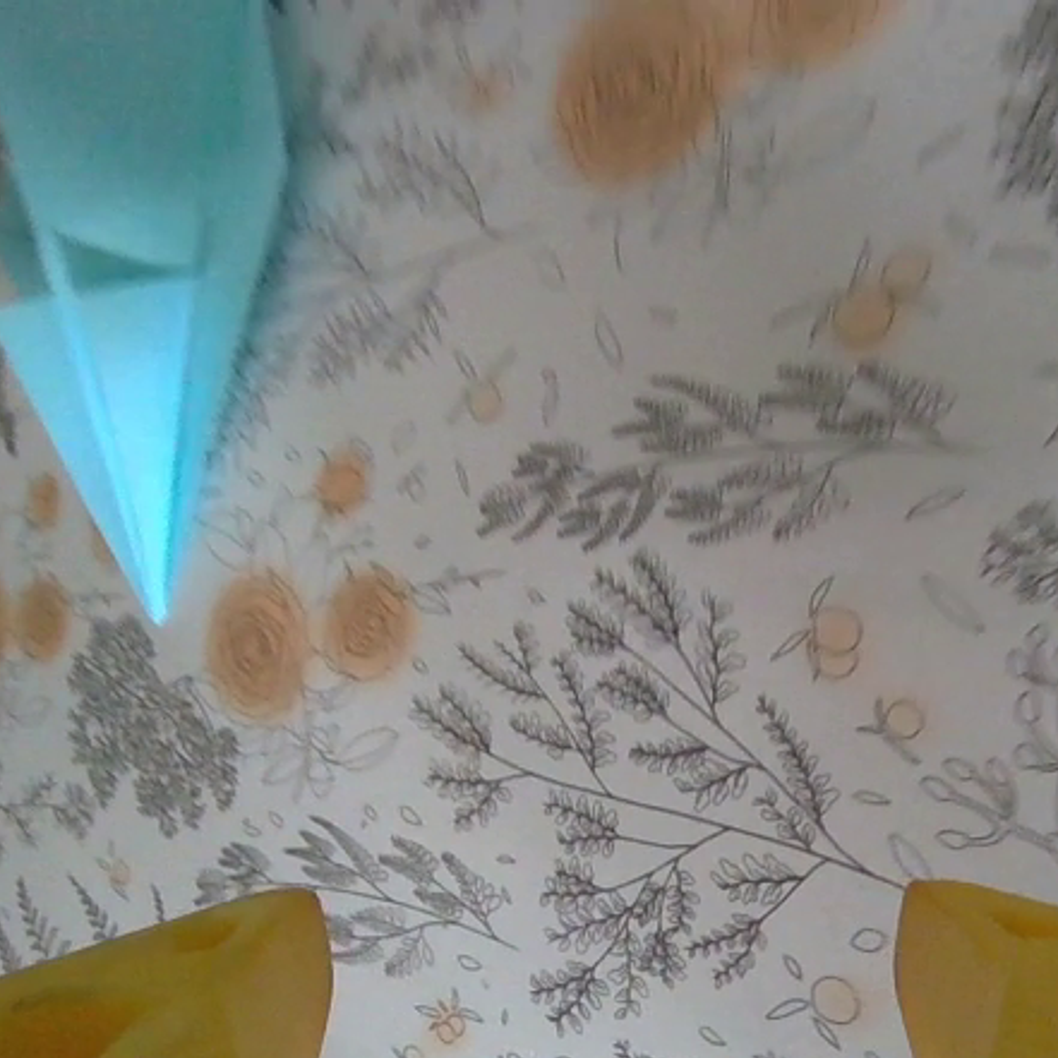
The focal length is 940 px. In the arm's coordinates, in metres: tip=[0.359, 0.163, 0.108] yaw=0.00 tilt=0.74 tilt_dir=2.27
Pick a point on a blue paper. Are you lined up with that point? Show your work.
Blue paper: at (140, 106)
Going straight down, the gripper lands at: (867, 805)
Gap right in the image ≈ -0.177 m
Gap up in the image ≈ 0.179 m
Image right, in the arm's axes = (cos(yaw), sin(yaw)) = (cos(0.00), sin(0.00)) = (1.000, 0.000)
Image up, in the arm's axes = (-sin(yaw), cos(yaw)) = (0.000, 1.000)
Move = gap right * image right + gap up * image up = -0.177 * (1.000, 0.000) + 0.179 * (0.000, 1.000) = (-0.177, 0.179) m
New position = tip + move = (0.359, 0.163) + (-0.177, 0.179) = (0.182, 0.342) m
Length of the move = sqrt((-0.177)^2 + 0.179^2) = 0.252 m
Lined up (within 0.02 m)? 0.252 >= 0.02, so no
